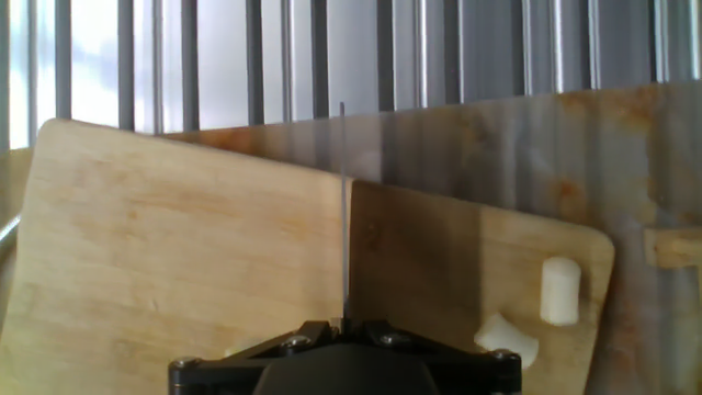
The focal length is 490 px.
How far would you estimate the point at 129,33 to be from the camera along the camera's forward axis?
307 millimetres

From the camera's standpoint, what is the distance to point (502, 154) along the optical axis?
29.7cm

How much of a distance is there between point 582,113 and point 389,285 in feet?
0.50

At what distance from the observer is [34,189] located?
0.29m

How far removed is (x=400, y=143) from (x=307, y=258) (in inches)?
3.48

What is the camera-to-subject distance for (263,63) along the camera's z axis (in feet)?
1.00

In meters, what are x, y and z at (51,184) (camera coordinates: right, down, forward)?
(-0.174, -0.005, 0.286)

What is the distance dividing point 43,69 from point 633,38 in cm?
36.0

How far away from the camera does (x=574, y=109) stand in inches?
11.67

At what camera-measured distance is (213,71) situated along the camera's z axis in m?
0.30

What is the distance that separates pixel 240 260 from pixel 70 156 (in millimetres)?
115

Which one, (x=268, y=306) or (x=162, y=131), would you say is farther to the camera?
(x=162, y=131)

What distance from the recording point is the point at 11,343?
0.28 meters

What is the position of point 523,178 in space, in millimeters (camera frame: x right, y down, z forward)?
(101, -9, 296)

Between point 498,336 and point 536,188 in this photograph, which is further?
point 536,188

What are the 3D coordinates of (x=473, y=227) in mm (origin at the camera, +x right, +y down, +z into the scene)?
(67, 19, 279)

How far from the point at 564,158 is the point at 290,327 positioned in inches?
7.41

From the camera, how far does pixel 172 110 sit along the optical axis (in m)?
0.30

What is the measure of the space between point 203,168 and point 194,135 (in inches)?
1.18

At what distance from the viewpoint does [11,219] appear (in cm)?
30.3

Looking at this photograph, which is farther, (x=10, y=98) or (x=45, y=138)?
(x=10, y=98)
